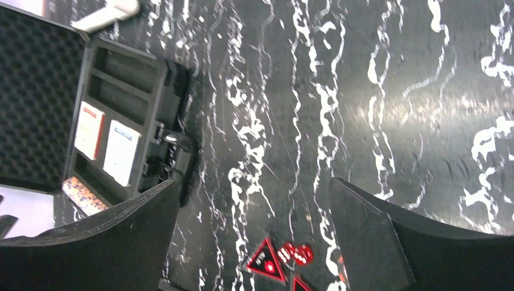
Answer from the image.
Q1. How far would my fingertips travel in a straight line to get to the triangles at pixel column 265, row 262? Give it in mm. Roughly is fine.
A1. approx. 250 millimeters

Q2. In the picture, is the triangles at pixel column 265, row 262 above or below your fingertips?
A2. below

